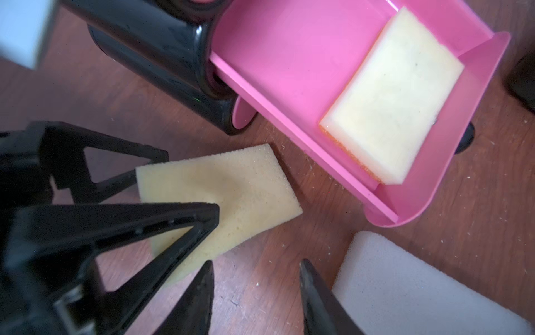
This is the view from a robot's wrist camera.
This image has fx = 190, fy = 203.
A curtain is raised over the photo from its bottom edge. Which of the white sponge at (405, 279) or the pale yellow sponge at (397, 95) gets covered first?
the white sponge
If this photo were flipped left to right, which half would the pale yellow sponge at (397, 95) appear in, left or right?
left
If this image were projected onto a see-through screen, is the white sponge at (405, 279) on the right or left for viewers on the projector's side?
right
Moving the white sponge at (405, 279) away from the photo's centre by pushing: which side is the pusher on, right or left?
left
